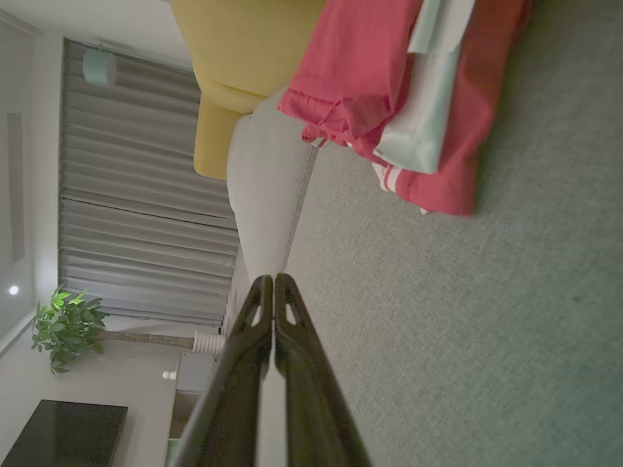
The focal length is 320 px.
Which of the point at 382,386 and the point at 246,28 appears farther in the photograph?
the point at 246,28

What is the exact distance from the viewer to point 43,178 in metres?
3.08

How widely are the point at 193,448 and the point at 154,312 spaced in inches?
173.57

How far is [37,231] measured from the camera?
318.0cm

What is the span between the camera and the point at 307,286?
1.033ft

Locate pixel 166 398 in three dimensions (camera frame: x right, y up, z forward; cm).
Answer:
(-137.9, -158.0, 279.5)

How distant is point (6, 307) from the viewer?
2.90 meters

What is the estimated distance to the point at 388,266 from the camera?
0.657 feet

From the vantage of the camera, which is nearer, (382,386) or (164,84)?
(382,386)

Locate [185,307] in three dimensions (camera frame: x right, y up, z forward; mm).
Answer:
(-1639, -957, 3945)

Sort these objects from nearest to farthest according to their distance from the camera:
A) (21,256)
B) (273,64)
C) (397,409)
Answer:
(397,409) → (273,64) → (21,256)

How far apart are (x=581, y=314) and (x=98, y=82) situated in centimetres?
348.2

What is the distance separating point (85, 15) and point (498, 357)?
9.425ft

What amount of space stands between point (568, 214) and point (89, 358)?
153.72 inches

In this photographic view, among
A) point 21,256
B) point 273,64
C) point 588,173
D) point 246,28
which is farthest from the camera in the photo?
point 21,256

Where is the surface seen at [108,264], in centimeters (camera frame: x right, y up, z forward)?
(-243.7, -36.9, 355.2)

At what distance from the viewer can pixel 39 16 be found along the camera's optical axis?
222.9 centimetres

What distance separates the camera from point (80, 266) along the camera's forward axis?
136.71 inches

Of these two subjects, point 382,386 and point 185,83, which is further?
point 185,83

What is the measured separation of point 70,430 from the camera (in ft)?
6.91

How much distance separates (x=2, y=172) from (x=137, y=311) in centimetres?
206.6

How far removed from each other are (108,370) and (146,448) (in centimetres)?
100.8

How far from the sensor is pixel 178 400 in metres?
2.55
